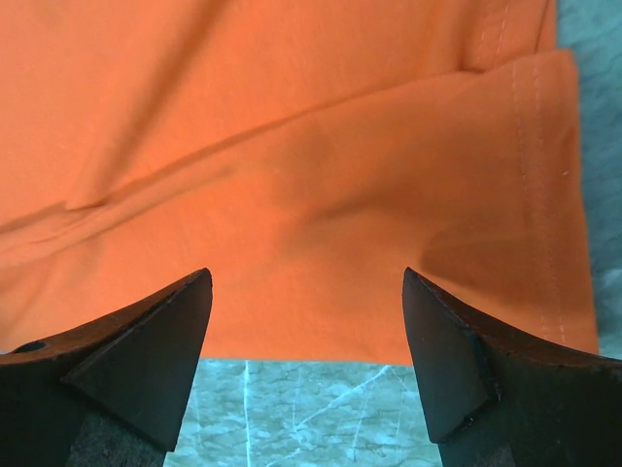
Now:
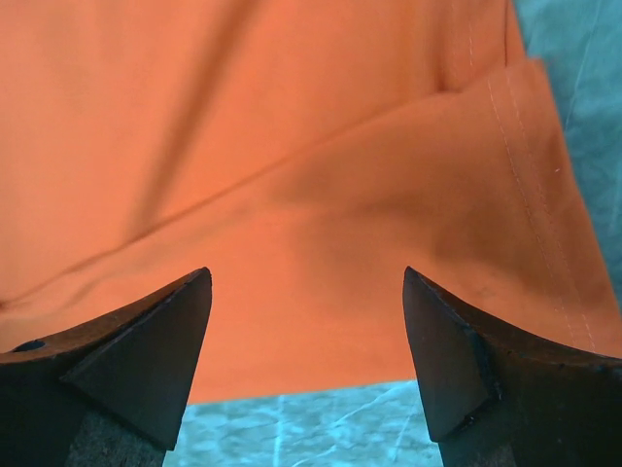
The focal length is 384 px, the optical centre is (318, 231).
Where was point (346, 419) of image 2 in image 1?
[305, 424]
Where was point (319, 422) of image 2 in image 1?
[282, 427]
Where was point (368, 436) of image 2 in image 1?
[327, 438]
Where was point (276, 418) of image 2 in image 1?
[244, 424]
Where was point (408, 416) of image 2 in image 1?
[360, 420]
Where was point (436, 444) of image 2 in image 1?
on the gripper
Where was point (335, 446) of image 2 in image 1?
[300, 448]
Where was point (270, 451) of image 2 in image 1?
[243, 455]
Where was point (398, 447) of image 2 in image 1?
[355, 447]
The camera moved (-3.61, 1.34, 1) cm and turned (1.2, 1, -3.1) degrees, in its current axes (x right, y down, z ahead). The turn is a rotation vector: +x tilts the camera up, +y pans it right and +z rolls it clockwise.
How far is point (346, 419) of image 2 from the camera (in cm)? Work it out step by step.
Match in image 1: (305, 424)
Lens distortion: small
Corrected for the turn = (305, 424) rotated by (-1.2, -1, 3.1) degrees = (287, 433)
Shift in x = 287 - 346 = -59 px
Pixels from centre = 287 - 318 = -31 px
Depth = (focal length × move right - pixels from centre × move ahead) / shift = (384 × (-3.61) - (-31) × 1) / (-59) = (-1386.24 - (-31)) / (-59) = -1355.24 / (-59) = 23.0 cm
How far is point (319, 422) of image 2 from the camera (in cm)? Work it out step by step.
Match in image 1: (282, 427)
Lens distortion: small
Corrected for the turn = (282, 427) rotated by (-1.2, -1, 3.1) degrees = (264, 435)
Shift in x = 264 - 319 = -55 px
Pixels from centre = 264 - 318 = -54 px
Depth = (focal length × move right - pixels from centre × move ahead) / shift = (384 × (-3.61) - (-54) × 1) / (-55) = (-1386.24 - (-54)) / (-55) = -1332.24 / (-55) = 24.2 cm
